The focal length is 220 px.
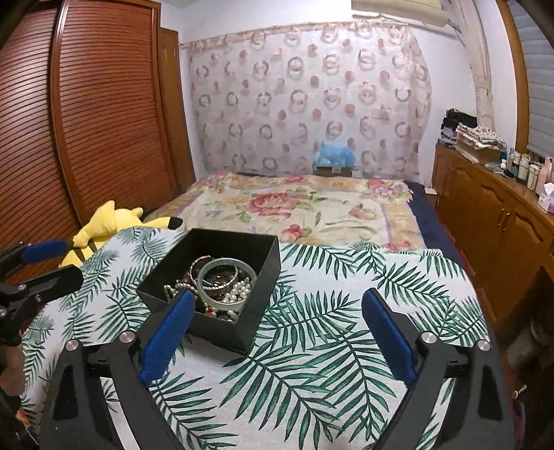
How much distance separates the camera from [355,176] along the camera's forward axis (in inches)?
75.51

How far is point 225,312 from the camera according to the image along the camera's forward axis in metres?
0.227

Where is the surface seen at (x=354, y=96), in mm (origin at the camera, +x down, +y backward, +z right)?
(-1130, -1614, 675)

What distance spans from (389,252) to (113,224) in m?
0.789

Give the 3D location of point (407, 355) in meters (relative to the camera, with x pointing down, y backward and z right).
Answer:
(0.046, -0.059, 0.047)

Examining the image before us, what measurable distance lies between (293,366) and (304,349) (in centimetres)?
2.1

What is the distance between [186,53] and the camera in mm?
1663

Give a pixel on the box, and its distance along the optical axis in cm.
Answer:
[268, 262], 23.4 cm

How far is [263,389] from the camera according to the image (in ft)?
0.518

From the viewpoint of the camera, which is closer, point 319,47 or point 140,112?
point 140,112

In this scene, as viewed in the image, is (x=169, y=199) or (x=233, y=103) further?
(x=233, y=103)

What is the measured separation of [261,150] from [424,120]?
158.5 centimetres

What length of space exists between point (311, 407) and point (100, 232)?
775mm

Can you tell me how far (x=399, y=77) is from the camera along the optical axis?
1.371 m

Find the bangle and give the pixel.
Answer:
(227, 280)

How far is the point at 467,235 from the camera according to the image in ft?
3.619

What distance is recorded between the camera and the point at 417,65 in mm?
1249

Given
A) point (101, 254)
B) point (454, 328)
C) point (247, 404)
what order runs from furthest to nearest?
1. point (101, 254)
2. point (454, 328)
3. point (247, 404)

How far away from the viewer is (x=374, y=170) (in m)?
1.859
